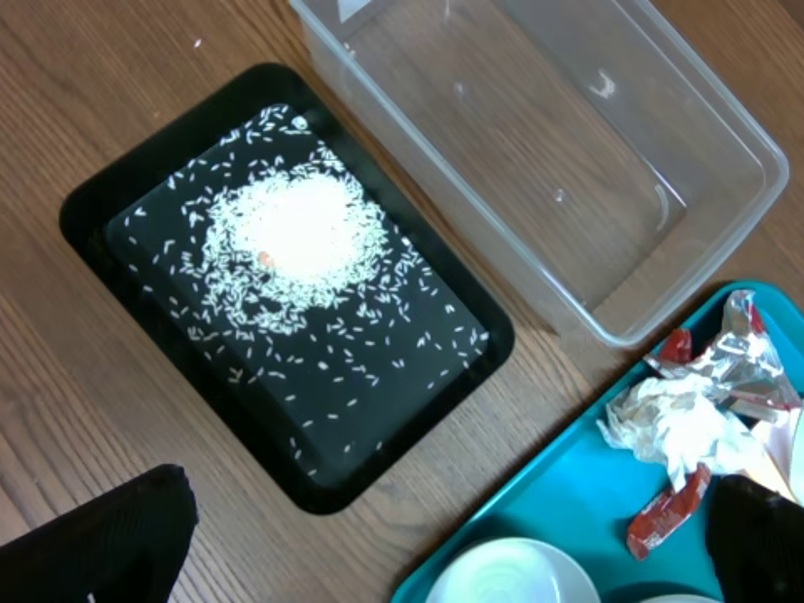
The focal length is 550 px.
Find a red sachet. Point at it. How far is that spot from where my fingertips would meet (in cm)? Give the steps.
Where the fingertips would meet: at (446, 495), depth ~ 9.5 cm
Red sachet: at (672, 508), depth ~ 40.1 cm
Forward = object depth - fingertip depth = 40.1 - 9.5 = 30.6 cm
Right of the fingertips ~ 16.4 cm
Down from the fingertips ~ 11.9 cm
Distance = sqrt(forward**2 + right**2 + down**2) = sqrt(30.6**2 + 16.4**2 + 11.9**2) = 36.7 cm
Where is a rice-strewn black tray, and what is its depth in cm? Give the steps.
Location: (329, 387)
Opposite edges: (183, 372), (394, 188)
Size in pixels = sqrt((394 - 183)**2 + (372 - 188)**2) = 280 px
True size ~ 19.9 cm
Depth = focal length * true size / size in pixels = 550 * 19.9 / 280 = 39.1 cm
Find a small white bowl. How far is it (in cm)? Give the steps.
Location: (511, 570)
Opposite edges: (446, 570), (583, 570)
Size in pixels = 583 - 446 = 137 px
True size ~ 10.2 cm
Depth = focal length * true size / size in pixels = 550 * 10.2 / 137 = 40.9 cm
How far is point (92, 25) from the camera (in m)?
0.402
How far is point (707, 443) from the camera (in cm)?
39.0
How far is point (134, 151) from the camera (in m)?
0.355
